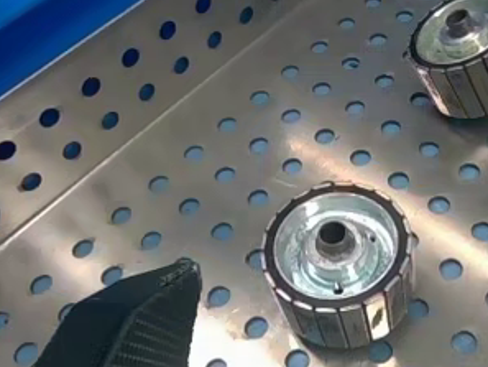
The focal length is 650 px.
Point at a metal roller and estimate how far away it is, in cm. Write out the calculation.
Position in the image: (337, 247)
Edge pixels: (265, 265), (411, 265)
Apparent span = 411 - 265 = 146 px
Physical span ≈ 3.9 cm
Depth = focal length · physical span / apparent span = 650 · 3.9 / 146 = 17.4 cm
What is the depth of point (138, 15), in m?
0.22
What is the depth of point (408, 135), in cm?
23.2
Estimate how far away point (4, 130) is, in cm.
19.9
